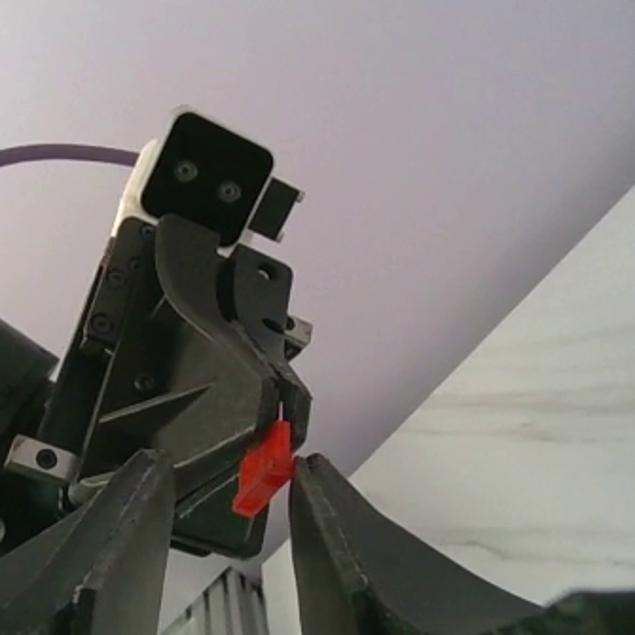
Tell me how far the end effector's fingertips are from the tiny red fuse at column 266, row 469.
1.0 cm in a straight line.

